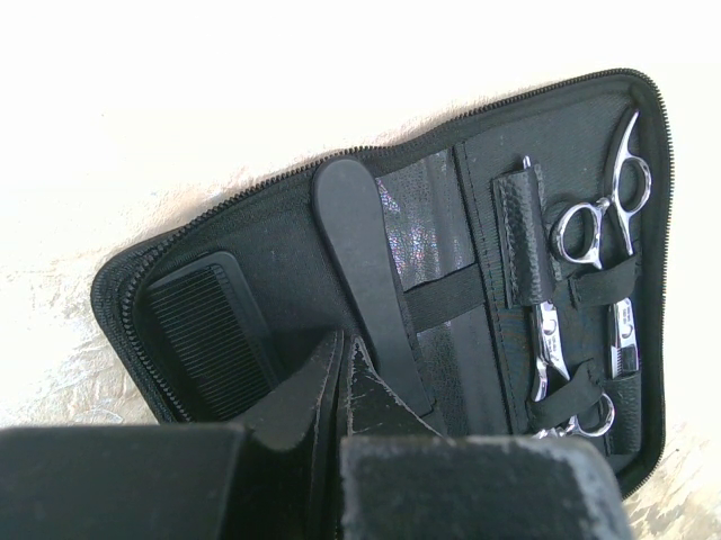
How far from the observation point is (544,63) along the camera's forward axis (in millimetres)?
165

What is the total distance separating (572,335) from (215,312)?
6.15 inches

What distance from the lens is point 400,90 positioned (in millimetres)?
145

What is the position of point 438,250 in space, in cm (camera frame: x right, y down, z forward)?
(2.6, -0.8, 16.0)

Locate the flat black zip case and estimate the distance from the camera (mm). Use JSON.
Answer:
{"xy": [270, 242], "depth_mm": 134}

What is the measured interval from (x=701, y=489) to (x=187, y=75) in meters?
0.411

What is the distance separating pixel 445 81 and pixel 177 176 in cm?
9.3

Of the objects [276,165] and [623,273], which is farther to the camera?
[623,273]

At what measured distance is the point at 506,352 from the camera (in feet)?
0.607

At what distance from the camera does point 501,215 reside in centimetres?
16.4

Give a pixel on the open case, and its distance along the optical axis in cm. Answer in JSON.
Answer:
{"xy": [124, 281], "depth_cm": 11.9}

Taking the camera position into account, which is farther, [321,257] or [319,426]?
[321,257]

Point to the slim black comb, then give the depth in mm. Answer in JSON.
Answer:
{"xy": [367, 281], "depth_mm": 146}

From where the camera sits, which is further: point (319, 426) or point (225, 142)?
point (225, 142)

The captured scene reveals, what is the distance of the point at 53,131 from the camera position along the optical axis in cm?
10.9

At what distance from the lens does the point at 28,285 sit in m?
0.115

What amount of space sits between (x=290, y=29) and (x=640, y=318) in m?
0.194

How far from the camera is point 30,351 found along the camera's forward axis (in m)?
0.119

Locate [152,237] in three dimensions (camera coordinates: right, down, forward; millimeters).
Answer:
(-61, -10, 125)

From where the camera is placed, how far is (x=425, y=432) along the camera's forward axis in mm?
75
